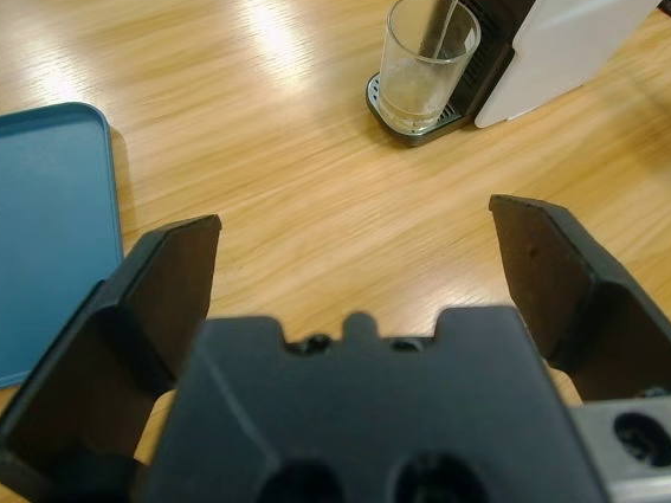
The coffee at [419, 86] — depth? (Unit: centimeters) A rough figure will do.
approx. 28 cm
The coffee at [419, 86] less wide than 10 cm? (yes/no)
yes
